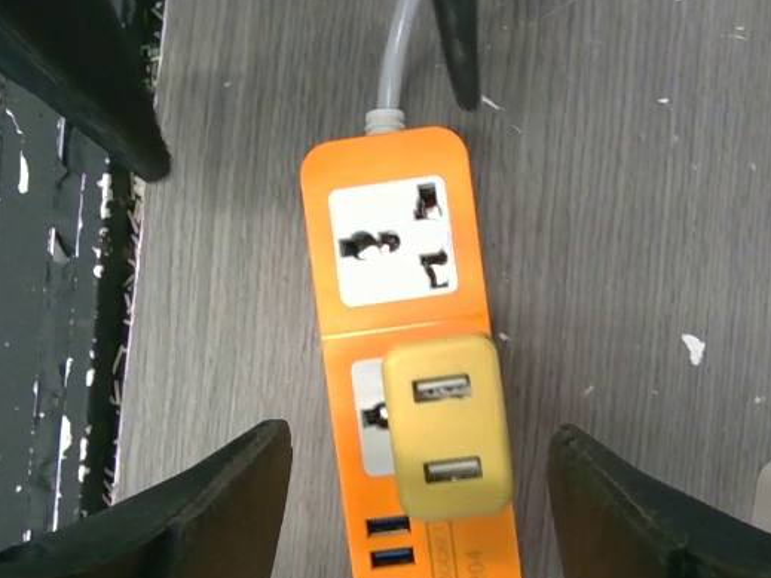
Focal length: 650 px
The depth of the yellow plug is 0.14 metres.
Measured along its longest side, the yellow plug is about 0.04 metres.
